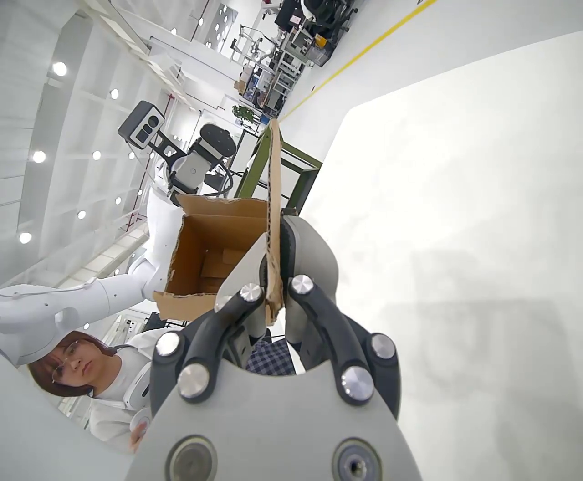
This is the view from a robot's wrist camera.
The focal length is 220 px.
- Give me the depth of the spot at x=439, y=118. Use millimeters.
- 315mm, roughly.
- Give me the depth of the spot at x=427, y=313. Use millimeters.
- 241mm, roughly.
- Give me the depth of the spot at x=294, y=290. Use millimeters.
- 83mm, roughly.
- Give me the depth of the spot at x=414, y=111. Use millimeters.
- 366mm, roughly.
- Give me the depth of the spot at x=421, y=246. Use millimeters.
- 277mm, roughly.
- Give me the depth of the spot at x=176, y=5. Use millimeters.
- 4687mm, roughly.
